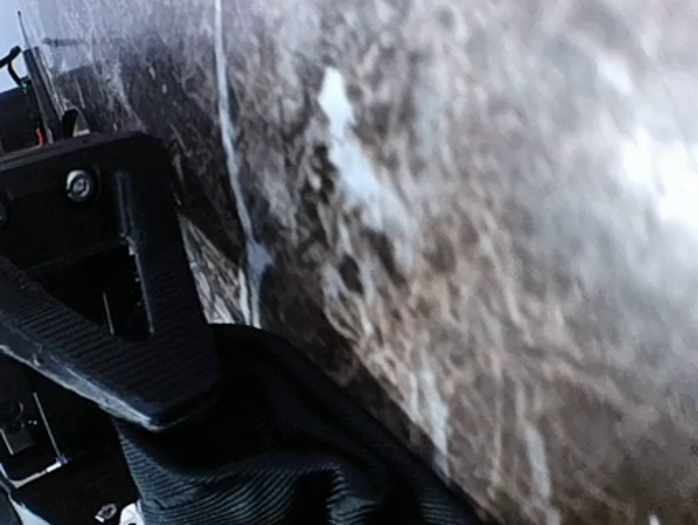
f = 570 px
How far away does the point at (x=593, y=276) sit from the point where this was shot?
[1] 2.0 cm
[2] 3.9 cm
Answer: 2
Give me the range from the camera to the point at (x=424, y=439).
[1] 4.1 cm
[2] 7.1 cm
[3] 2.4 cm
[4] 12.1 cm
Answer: 2
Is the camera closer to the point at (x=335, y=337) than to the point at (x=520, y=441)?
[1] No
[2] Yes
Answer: 1
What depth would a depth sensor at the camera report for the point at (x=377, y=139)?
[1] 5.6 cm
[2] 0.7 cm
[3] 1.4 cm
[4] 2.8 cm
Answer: 1
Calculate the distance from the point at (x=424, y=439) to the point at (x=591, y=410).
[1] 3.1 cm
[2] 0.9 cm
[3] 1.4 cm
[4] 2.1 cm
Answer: 1
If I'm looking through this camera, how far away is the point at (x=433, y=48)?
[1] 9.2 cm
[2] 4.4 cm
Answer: 2
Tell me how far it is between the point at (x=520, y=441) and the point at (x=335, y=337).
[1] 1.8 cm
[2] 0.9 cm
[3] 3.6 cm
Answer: 3
